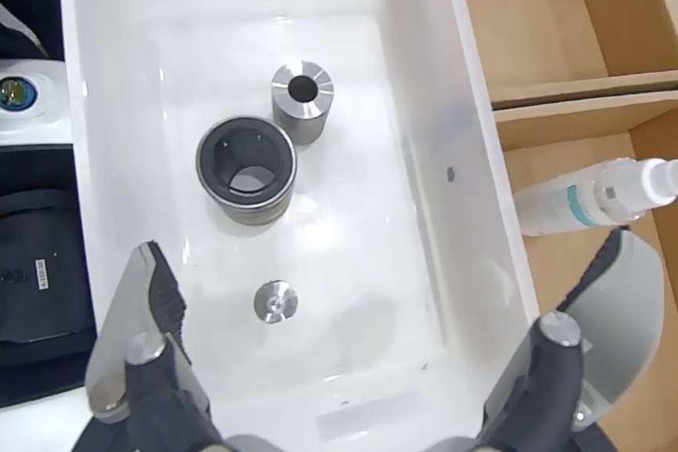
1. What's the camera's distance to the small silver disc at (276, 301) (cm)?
25.7 cm or so.
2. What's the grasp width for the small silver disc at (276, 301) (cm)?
Around 3.0 cm across.
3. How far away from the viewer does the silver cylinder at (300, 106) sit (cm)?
22.6 cm or so.
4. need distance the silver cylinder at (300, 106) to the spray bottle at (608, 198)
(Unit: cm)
Around 18.8 cm, point to point.
